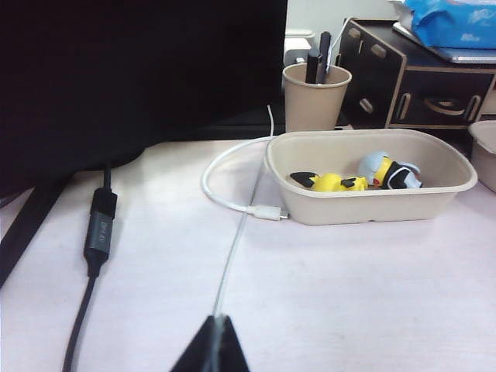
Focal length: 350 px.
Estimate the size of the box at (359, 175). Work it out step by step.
Physical span: about 17.6 cm
Opposite edges: (276, 179), (474, 171)
Apparent span = sqrt((474 - 276)^2 + (179 - 171)^2) = 198 px
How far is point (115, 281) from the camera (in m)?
0.27
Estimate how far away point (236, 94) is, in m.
0.38
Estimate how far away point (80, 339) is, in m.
0.23
